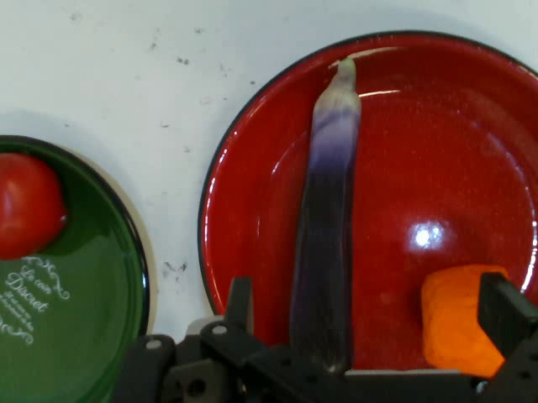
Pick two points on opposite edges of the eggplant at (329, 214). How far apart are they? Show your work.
Physical span ≈ 3.2 cm
Endpoints: (299, 213), (351, 215)
Span in pixels = sqrt((351 - 299)^2 + (215 - 213)^2) = 52 px
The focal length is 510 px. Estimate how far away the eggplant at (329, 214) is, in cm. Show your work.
Distance = focal length * physical span / span in pixels = 510 * 3.2 / 52 = 31.4 cm
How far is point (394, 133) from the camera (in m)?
0.338
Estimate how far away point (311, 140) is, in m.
0.319
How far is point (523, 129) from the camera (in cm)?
31.6
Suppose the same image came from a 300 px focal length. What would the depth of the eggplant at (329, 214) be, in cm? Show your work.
Distance = focal length * physical span / span in pixels = 300 * 3.2 / 52 = 18.5 cm
